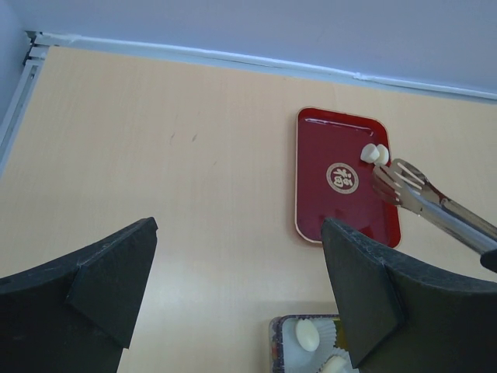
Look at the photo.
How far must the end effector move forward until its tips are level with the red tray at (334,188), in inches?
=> Looks like 9 in.
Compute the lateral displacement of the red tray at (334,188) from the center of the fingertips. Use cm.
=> Close to 14 cm right.
